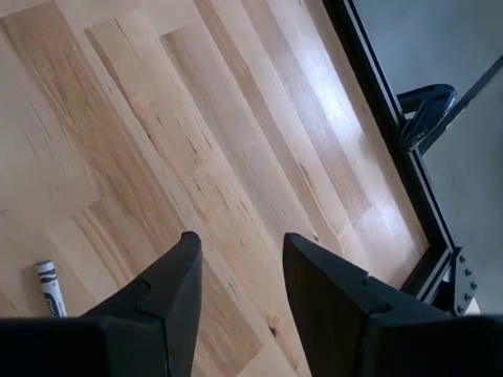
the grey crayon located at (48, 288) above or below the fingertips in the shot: below
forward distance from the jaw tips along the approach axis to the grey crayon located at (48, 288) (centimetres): 6.5
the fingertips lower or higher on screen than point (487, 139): lower
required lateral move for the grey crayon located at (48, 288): left
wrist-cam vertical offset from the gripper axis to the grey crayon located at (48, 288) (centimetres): 6.7 down
